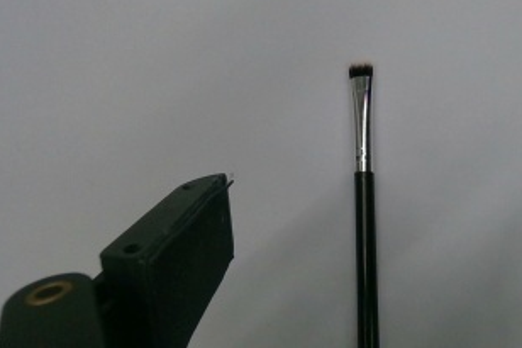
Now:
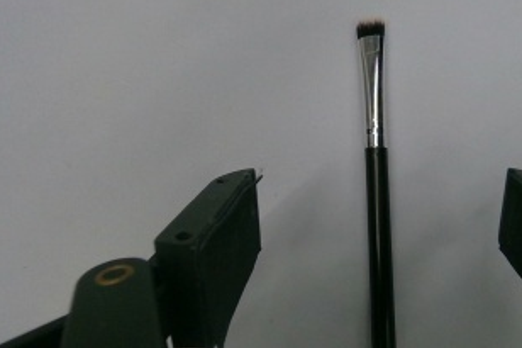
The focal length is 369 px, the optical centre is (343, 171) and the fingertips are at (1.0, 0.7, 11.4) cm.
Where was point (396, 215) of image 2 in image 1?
[381, 232]
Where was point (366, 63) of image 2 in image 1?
[357, 99]
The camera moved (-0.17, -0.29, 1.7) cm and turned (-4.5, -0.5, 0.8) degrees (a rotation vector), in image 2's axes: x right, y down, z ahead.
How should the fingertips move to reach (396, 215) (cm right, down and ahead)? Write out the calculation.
Match in image 1: (381, 232)
Lens distortion: small
With the camera's turn undone = (381, 232) rotated by (4.5, 0.5, -0.8) degrees = (385, 202)
Shift in y = 202 - 215 = -13 px
Pixels from centre = 202 - 171 = 31 px
Depth = (focal length * move down - pixels from centre * move ahead) / shift = (369 * (-0.29) - 31 * 1.7) / (-13) = (-107.01 - 52.7) / (-13) = -159.71 / (-13) = 12.3 cm
Right of the camera = (x - centre x) * depth / focal length = (396 - 343) * 12.3 / 369 = 1.8 cm
Down from the camera = (y - centre y) * depth / focal length = (215 - 171) * 12.3 / 369 = 1.5 cm
From the fingertips = (right, down, depth) - fingertips = (1.8, 1.5, 12.3) - (1.0, 0.7, 11.4) = (0.8, 0.8, 0.9) cm
Between the fingers? maybe
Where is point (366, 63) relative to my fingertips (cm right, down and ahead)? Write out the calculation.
Match in image 1: (357, 99)
Lens distortion: small
With the camera's turn undone = (357, 99) rotated by (4.5, 0.5, -0.8) degrees = (359, 68)
Shift in x = 359 - 366 = -7 px, too small to triangulate
Depth ≈ 13.1 cm
Right of the camera = (x - centre x) * depth / focal length = (366 - 343) * 13.1 / 369 = 0.8 cm
Down from the camera = (y - centre y) * depth / focal length = (63 - 171) * 13.1 / 369 = -3.8 cm
From the fingertips = (right, down, depth) - fingertips = (0.8, -3.8, 13.1) - (1.0, 0.7, 11.4) = (-0.2, -4.5, 1.7) cm
Between the fingers? no
